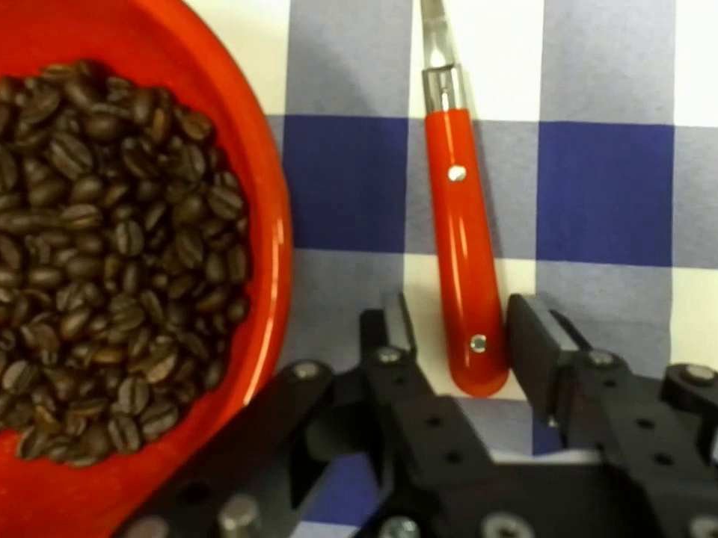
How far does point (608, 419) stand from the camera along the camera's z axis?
0.329ft

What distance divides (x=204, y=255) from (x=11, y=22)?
8.4 cm

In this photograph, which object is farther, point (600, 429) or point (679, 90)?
point (679, 90)

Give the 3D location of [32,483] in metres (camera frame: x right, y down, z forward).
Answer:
(-0.093, 0.061, 0.156)

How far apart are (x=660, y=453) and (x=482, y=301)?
0.239ft

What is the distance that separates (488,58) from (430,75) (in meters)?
0.022

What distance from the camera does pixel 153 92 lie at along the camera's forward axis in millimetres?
157

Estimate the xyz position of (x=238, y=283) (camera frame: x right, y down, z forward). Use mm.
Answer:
(-34, 4, 154)

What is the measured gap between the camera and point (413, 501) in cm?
8.8

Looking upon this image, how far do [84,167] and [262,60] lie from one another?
2.53 inches

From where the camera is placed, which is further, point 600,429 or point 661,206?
point 661,206

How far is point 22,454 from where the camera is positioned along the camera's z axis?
159 millimetres

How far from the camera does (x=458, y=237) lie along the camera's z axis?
0.159 metres

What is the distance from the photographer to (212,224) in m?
0.155

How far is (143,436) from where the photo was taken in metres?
0.154

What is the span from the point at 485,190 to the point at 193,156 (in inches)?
3.45

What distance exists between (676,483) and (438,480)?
0.118 ft

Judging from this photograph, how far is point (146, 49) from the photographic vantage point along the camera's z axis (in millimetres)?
155

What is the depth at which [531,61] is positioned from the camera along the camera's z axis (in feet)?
0.558

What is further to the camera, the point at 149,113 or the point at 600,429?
the point at 149,113

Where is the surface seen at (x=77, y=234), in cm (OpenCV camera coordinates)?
(-8.1, -1.0, 15.7)
